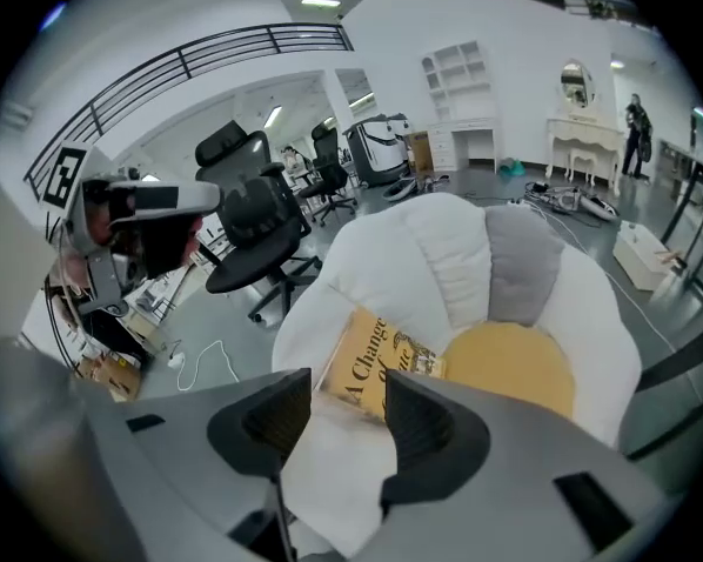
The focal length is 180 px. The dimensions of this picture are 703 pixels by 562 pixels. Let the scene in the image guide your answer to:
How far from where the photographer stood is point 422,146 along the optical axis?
244.0cm

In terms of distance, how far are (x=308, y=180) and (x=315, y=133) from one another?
0.609 m

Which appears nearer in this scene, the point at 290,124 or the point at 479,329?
the point at 479,329

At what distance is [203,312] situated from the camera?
149.8 centimetres

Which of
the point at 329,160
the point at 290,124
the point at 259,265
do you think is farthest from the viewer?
the point at 290,124

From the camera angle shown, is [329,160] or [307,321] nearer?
[307,321]

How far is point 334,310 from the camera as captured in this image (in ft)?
1.021

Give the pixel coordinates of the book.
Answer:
[377, 365]

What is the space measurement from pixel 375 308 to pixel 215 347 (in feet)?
4.204

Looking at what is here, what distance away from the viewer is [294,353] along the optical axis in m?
0.272

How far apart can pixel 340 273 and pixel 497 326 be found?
1.575 ft

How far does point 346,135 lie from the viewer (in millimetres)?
2321

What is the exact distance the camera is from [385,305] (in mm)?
355

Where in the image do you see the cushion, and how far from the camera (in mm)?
(449,262), 397 mm

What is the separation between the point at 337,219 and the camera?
2.074 metres

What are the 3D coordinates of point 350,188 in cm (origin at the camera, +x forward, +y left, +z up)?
(319.7, 1.0, 178.5)

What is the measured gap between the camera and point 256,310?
102.8 cm

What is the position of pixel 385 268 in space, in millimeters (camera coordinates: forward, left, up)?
(366, -70, 26)

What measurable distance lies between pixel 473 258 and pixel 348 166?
3.425 m
